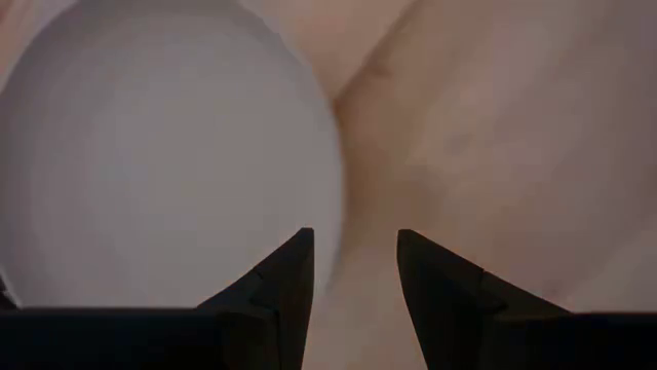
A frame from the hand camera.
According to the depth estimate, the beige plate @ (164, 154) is 185 millimetres from the camera.
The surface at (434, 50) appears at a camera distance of 150 millimetres.
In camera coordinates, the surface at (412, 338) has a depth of 163 millimetres.
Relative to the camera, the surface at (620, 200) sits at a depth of 139 millimetres.
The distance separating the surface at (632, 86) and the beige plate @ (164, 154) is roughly 223 millimetres.
